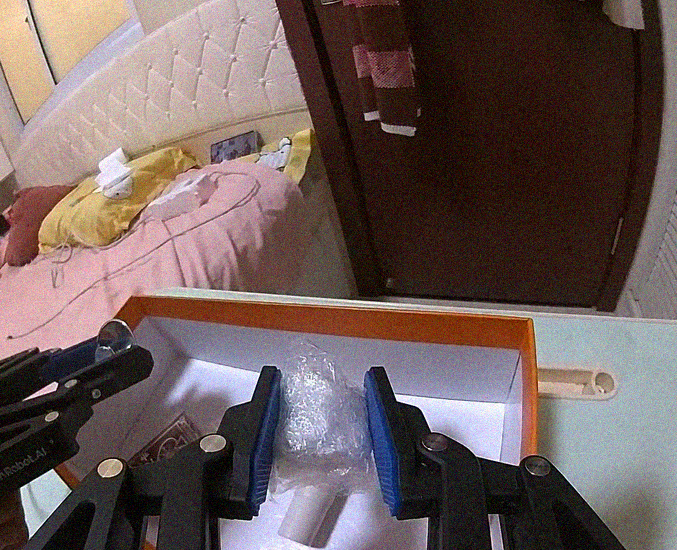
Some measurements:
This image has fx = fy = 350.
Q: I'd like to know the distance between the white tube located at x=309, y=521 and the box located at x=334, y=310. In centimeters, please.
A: Around 10.5 cm.
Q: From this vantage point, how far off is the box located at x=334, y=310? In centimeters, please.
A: Around 15.9 cm.
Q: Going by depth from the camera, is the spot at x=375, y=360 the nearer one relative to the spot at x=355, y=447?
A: No.
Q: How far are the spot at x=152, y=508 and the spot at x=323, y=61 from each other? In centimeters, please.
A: Around 77.8 cm.
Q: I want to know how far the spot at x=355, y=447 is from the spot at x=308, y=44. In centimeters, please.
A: Around 75.7 cm.
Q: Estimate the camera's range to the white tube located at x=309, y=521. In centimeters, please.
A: Around 13.5 cm.
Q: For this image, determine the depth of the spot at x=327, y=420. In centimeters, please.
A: Around 10.1 cm.
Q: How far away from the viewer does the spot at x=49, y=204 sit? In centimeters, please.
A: Around 95.8 cm.
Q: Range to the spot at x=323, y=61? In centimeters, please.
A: Around 64.1 cm.
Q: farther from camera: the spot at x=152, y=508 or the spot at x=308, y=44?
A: The spot at x=308, y=44.
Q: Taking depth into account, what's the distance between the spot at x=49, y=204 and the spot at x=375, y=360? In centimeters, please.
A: Around 140.7 cm.
